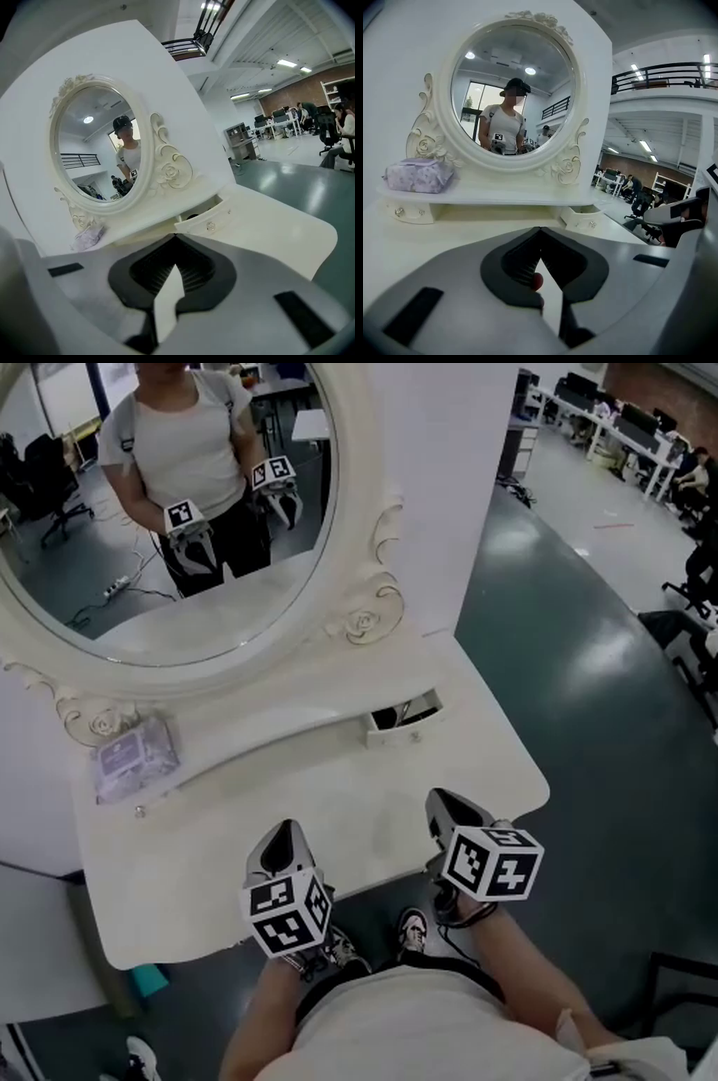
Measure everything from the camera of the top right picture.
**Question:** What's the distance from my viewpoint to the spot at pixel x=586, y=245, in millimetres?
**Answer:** About 68 mm.

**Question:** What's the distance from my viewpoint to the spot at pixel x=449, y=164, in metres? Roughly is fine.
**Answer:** Close to 0.25 m.

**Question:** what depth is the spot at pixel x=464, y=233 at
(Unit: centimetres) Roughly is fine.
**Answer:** The depth is 21 cm.

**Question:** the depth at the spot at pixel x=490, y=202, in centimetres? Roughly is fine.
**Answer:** That's 24 cm.

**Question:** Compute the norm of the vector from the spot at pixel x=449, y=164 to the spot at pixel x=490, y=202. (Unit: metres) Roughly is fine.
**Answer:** I'd say 0.18 m.

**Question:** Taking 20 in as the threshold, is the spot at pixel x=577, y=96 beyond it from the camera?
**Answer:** No

